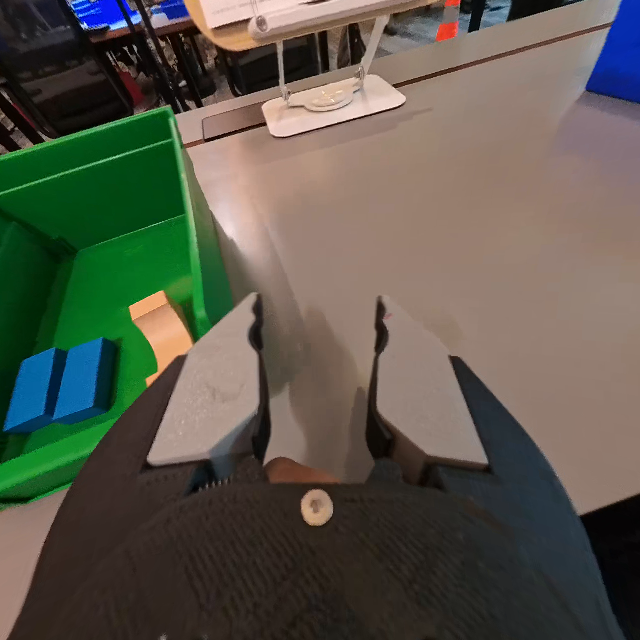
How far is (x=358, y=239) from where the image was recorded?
0.898 feet

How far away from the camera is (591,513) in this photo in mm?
141

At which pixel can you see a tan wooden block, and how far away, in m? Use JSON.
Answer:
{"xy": [163, 325], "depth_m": 0.216}

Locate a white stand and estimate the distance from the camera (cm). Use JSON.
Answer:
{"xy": [332, 107], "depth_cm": 44.4}

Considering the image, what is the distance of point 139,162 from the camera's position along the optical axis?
285mm

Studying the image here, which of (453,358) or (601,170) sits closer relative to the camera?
(453,358)

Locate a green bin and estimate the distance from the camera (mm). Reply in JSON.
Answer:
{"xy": [104, 152], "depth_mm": 272}

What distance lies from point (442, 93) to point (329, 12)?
224 millimetres

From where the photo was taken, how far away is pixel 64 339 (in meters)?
0.250

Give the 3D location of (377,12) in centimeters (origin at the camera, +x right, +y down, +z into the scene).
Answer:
(7.0, -37.2, 32.5)

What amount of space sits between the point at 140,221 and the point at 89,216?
4.9 cm

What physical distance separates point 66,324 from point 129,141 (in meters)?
0.193

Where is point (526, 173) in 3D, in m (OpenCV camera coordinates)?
(0.225, -0.159, 0.293)

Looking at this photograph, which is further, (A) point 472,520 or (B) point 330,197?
(B) point 330,197

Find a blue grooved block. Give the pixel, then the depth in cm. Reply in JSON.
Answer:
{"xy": [62, 384], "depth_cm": 20.4}

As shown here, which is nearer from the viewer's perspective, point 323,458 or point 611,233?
point 323,458

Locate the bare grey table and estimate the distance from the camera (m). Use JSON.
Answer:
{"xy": [415, 225], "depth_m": 0.273}

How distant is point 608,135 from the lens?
1.017ft

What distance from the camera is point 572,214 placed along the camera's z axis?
0.251m

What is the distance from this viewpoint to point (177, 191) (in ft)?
1.043

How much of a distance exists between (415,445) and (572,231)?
0.951ft

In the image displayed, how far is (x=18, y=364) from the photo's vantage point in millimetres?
229
